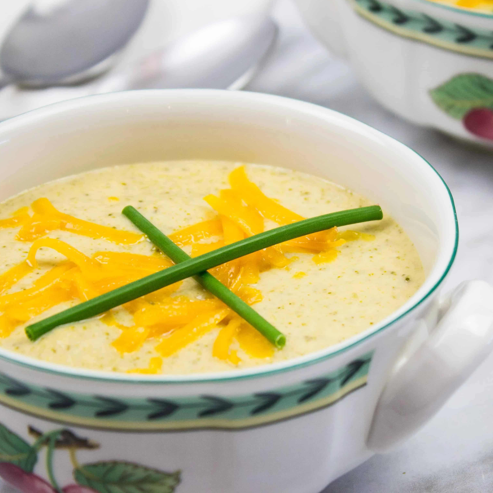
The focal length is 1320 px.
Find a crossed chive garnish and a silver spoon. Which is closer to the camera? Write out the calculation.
Crossed chive garnish: pixel (201, 268), depth ≈ 26.5 cm
Silver spoon: pixel (178, 67), depth ≈ 40.4 cm
Comparison: 26.5 < 40.4
Closer to the camera: crossed chive garnish
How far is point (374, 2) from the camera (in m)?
0.369
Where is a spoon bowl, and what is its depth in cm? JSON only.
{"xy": [76, 24], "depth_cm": 42.7}
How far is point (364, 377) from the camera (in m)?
0.244
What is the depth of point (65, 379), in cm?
22.6
